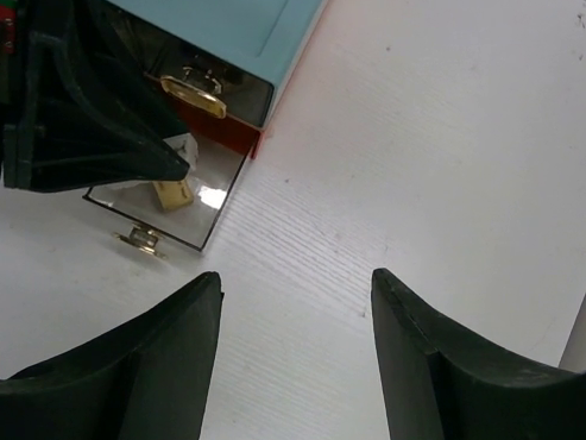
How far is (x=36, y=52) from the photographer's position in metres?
0.160

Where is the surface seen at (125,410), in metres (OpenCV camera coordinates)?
(-0.026, 0.030, 0.074)

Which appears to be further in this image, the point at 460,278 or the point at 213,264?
the point at 460,278

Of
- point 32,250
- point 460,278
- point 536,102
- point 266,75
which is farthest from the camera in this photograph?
point 536,102

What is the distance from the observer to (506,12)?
0.442 metres

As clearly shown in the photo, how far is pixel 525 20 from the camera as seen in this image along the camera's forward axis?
44.5cm

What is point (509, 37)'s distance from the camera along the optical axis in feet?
1.440

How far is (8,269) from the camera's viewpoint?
0.340 metres

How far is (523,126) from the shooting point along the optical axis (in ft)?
1.401

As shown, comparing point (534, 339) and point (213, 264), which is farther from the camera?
point (534, 339)

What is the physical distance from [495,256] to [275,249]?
0.193 meters

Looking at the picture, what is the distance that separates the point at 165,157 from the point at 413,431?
19.3cm

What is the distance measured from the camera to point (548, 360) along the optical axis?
0.397 meters

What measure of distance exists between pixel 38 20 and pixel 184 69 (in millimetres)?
110

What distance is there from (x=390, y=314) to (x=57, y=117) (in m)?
0.169

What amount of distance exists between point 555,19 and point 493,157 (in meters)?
0.166

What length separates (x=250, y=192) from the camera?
14.82 inches

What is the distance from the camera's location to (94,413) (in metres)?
0.064

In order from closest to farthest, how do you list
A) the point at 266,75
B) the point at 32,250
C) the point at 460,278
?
the point at 266,75, the point at 32,250, the point at 460,278

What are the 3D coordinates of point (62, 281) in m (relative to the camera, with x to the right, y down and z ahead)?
(-0.166, 0.044, 0.345)

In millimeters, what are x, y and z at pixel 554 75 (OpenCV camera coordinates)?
(253, -140, 441)

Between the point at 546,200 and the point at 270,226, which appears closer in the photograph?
the point at 270,226

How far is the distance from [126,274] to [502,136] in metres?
0.343
